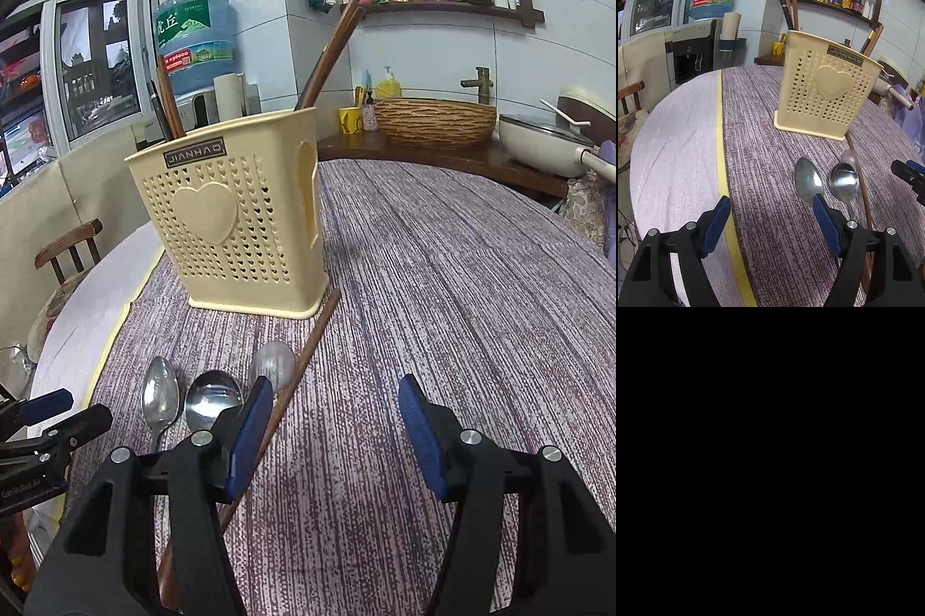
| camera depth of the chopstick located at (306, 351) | 8 inches |
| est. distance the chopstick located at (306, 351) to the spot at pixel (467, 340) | 5 inches |
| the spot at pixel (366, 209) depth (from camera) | 15 inches |
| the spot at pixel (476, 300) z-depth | 9 inches |
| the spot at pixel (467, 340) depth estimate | 8 inches |
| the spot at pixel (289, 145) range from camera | 6 inches |
